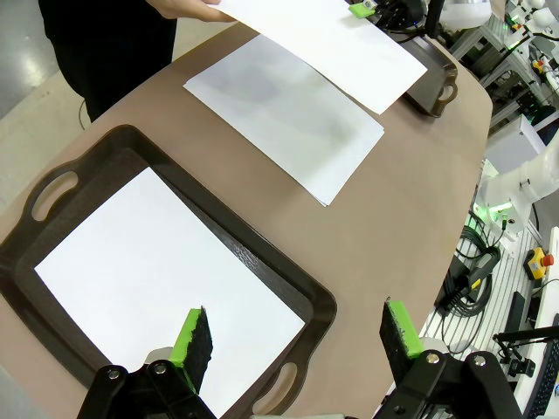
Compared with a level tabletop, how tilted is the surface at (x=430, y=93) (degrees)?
1

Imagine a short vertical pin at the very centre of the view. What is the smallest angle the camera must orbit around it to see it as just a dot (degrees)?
25

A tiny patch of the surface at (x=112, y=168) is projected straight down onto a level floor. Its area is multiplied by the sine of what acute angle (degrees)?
88

